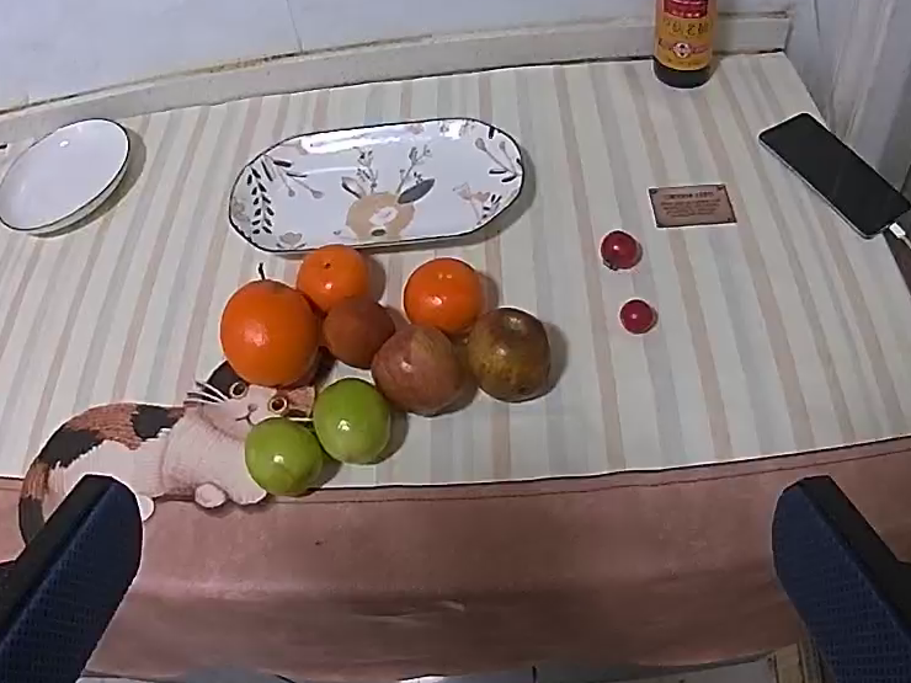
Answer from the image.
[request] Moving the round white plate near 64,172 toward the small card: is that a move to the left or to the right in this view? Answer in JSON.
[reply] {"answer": "right"}
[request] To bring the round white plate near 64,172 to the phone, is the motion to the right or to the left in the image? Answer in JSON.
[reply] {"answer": "right"}
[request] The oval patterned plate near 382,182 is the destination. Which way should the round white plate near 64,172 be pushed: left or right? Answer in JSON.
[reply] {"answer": "right"}
